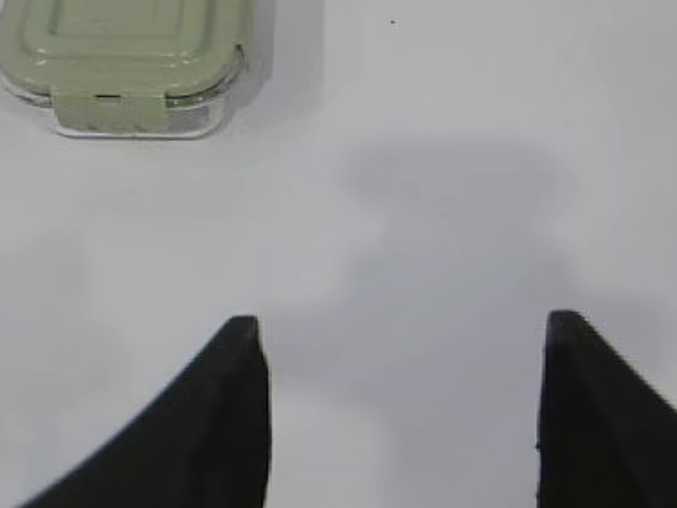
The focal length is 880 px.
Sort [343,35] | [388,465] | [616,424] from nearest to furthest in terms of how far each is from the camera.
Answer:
[616,424] < [388,465] < [343,35]

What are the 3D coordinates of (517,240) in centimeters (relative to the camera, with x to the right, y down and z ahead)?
(8.3, -0.6, 40.5)

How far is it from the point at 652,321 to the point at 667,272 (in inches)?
1.09

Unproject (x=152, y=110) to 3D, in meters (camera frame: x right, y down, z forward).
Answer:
(-0.081, -0.062, 0.389)

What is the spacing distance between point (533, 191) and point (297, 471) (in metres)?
0.172

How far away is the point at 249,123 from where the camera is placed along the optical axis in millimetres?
438

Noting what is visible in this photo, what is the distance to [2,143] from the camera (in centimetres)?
42.8

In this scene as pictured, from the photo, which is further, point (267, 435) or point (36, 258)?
point (36, 258)

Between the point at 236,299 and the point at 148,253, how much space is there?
0.046 m

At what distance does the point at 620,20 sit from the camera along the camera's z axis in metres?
0.481

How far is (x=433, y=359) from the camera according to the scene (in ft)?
1.229

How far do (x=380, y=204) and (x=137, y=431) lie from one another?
329mm

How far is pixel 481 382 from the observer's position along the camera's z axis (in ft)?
1.213

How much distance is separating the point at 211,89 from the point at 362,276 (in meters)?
0.106

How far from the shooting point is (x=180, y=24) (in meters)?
0.389

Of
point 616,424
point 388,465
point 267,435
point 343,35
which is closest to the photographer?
point 616,424

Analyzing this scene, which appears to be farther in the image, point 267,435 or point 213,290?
point 213,290

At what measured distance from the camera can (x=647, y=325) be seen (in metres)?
0.384

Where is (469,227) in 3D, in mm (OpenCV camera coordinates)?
(61, -12, 408)

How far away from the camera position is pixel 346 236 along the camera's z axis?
0.405 meters

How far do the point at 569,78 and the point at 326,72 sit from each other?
0.129 m

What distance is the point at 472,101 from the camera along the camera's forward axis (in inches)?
17.63

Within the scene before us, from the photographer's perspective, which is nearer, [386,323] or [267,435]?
[267,435]
